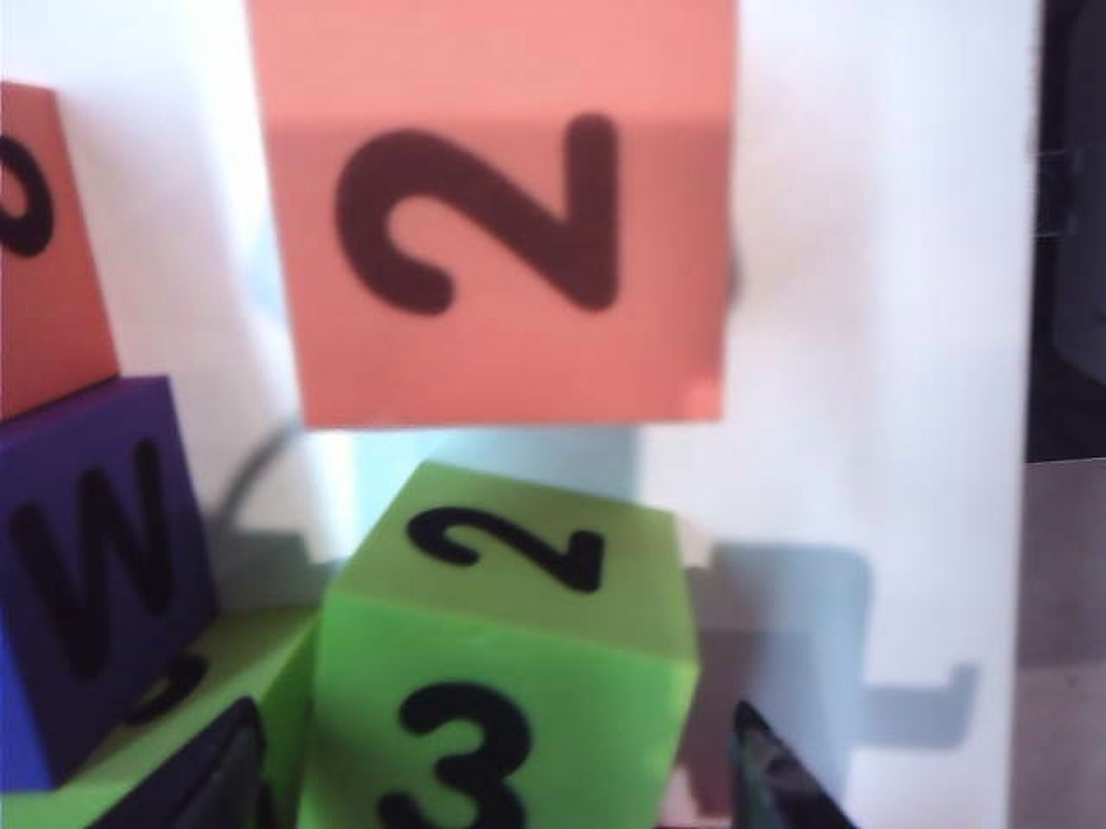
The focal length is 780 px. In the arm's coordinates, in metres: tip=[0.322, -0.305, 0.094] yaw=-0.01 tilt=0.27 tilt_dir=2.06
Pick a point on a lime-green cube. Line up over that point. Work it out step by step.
Lime-green cube: pixel (502, 664)
Going straight down, the gripper lands at: (506, 688)
Offset right in the image ~ -0.001 m
Offset up in the image ~ 0.003 m
Image right, in the arm's axes = (cos(yaw), sin(yaw)) = (cos(-0.01), sin(-0.01)) = (1.000, -0.010)
Image up, in the arm's axes = (-sin(yaw), cos(yaw)) = (0.010, 1.000)
Move = offset right * image right + offset up * image up = -0.001 * (1.000, -0.010) + 0.003 * (0.010, 1.000) = (-0.001, 0.003) m
Goal = tip + move = (0.322, -0.305) + (-0.001, 0.003) = (0.321, -0.302) m
Length of the move = sqrt((-0.001)**2 + 0.003**2) = 0.003 m
Lined up before moving (within 0.02 m)? 0.003 < 0.02, so yes
